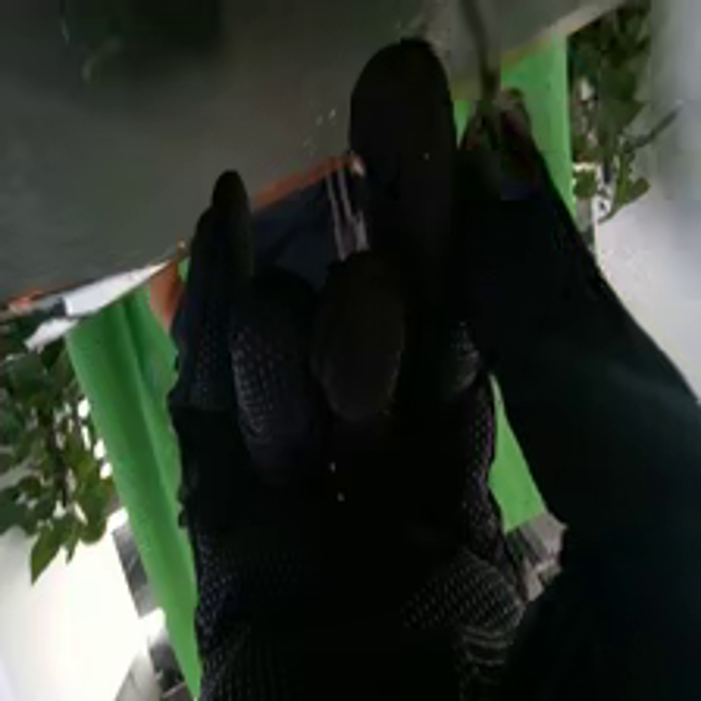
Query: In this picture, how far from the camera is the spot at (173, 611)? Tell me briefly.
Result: The camera is 147 cm from the spot at (173, 611).
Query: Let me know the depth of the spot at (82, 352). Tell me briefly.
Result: Around 124 cm.
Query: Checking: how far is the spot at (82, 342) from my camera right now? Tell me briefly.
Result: 123 cm from the camera.
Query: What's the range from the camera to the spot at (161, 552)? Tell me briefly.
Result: That's 143 cm.
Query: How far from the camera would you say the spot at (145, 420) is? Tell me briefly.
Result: Approximately 138 cm.
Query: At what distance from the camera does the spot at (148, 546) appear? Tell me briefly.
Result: Estimated at 142 cm.
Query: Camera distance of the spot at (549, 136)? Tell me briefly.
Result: Around 127 cm.
